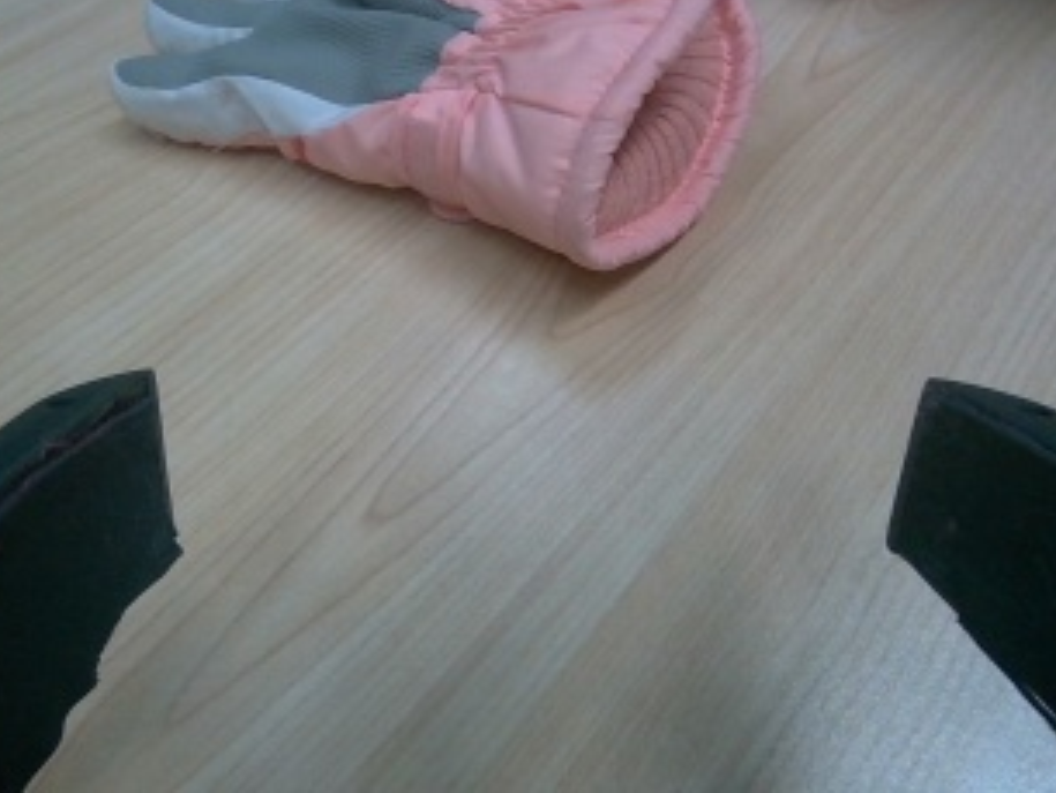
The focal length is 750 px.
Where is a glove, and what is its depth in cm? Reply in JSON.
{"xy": [514, 88], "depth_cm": 17.3}
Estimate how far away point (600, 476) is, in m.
0.152
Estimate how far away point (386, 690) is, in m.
0.131
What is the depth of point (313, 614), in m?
0.141
